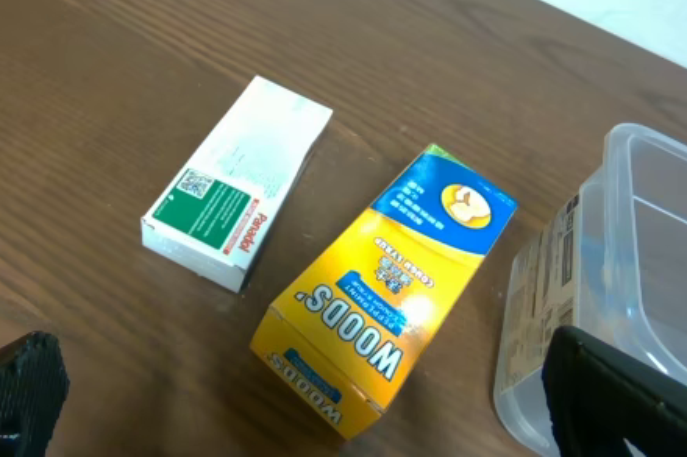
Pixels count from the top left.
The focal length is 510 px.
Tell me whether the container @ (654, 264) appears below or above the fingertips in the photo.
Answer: In the photo, the container @ (654, 264) is above the fingertips.
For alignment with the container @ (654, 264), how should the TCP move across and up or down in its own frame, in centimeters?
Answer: Aligning the claw with the container @ (654, 264) in the gripper frame takes 17 centimeters to the right and 7 centimeters down.
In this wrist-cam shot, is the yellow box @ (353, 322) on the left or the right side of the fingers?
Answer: Hmm, right.
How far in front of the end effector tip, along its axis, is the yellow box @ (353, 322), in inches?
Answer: The yellow box @ (353, 322): 3 inches.
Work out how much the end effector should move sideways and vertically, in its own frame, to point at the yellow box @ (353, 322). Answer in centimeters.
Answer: Go 2 centimeters to the right and 7 centimeters down.
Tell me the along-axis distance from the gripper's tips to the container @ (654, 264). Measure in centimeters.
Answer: Around 13 centimeters to go.
